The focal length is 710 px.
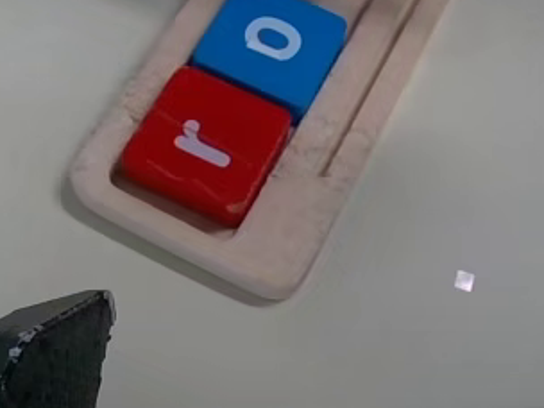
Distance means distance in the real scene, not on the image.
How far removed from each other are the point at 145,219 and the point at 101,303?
6.5 centimetres

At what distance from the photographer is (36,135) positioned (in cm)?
17.6

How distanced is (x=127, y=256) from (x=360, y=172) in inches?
2.38

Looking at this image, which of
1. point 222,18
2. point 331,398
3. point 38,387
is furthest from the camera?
point 222,18

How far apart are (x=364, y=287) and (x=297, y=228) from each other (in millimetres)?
21

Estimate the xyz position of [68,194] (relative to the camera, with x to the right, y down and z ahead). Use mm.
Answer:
(-48, -2, 168)

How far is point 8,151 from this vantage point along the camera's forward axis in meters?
0.173

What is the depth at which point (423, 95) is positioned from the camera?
0.190m

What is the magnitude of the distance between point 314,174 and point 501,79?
63 mm

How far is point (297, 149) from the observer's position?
176 mm

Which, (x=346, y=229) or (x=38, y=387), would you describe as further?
(x=346, y=229)

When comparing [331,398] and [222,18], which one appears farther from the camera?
[222,18]

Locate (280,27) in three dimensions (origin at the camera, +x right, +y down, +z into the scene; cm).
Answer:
(0.2, -4.5, 18.5)

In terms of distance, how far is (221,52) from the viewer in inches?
7.08

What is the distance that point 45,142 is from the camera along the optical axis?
175 millimetres

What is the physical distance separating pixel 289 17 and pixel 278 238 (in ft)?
0.199

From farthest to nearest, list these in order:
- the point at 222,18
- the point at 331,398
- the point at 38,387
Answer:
the point at 222,18 → the point at 331,398 → the point at 38,387

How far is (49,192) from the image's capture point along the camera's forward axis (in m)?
0.168

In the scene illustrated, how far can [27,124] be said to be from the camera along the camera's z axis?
0.177m

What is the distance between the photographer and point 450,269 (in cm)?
16.8

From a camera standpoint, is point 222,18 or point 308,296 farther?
point 222,18

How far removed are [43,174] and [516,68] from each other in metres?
0.128

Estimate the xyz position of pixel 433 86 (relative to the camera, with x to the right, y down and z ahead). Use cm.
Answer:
(4.3, -3.1, 19.1)
